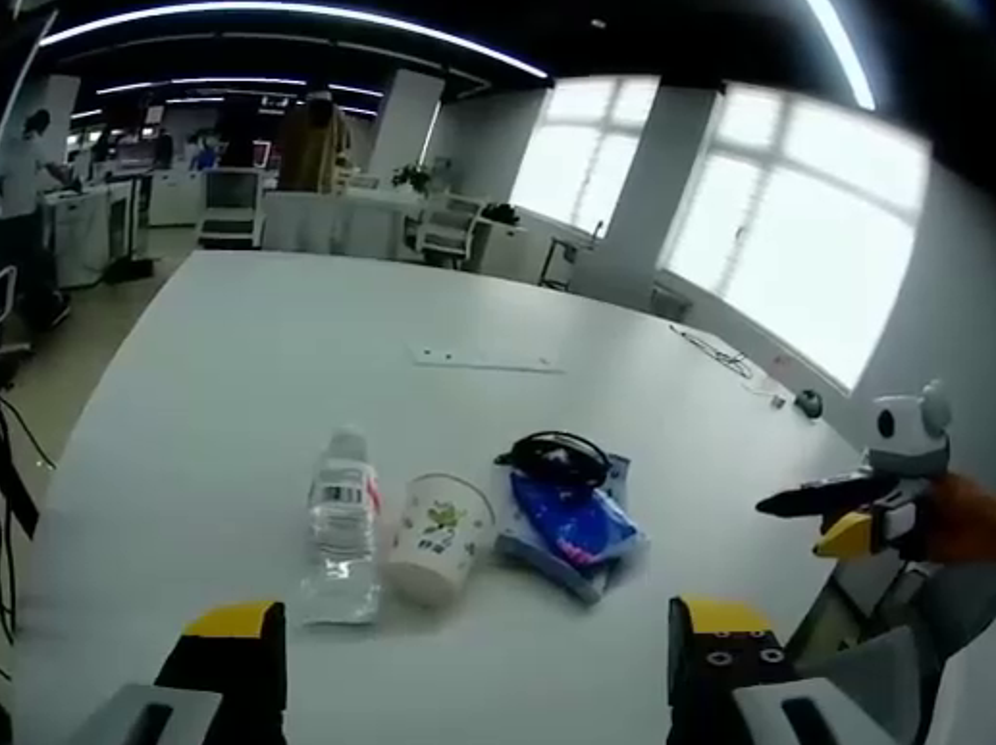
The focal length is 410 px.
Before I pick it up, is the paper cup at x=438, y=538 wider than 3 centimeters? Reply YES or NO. YES
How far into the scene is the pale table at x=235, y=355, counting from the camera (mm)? It's roughly 462 millimeters from the lens.
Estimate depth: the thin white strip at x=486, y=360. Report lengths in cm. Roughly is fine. The camera is 66 centimeters from the thin white strip at x=486, y=360.
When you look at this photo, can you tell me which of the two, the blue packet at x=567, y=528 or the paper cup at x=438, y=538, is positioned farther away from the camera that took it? Farther: the blue packet
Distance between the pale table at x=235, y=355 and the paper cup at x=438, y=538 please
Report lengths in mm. Straight line: 393 millimeters.
